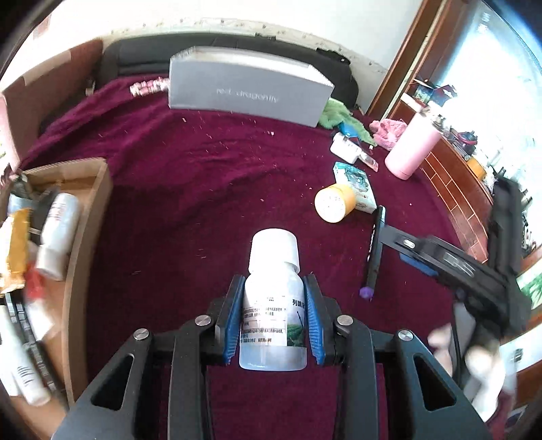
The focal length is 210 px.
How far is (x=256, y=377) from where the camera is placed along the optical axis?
0.412 ft

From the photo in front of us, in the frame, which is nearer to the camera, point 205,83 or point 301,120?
point 205,83

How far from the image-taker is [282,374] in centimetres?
13.1

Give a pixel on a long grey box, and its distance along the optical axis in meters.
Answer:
(247, 88), 0.286 meters

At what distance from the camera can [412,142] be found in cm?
30.0

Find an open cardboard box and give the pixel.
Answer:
(91, 216)

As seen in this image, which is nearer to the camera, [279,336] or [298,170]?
[279,336]

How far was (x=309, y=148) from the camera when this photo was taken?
316mm

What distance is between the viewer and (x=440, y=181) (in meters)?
0.738

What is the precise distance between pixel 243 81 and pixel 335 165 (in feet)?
0.667

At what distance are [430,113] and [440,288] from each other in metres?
0.302

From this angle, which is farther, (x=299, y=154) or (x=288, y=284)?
(x=299, y=154)

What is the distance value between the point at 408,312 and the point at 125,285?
0.948 ft

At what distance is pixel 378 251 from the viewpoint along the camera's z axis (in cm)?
21.0

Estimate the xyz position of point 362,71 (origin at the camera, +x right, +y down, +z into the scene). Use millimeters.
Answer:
(711, -1241, 1173)

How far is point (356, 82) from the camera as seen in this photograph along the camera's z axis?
1120mm

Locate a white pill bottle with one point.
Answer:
[274, 250]

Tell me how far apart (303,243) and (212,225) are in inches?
3.54

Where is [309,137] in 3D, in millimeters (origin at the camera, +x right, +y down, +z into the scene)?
(65, -162, 339)

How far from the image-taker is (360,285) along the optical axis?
19.5 centimetres
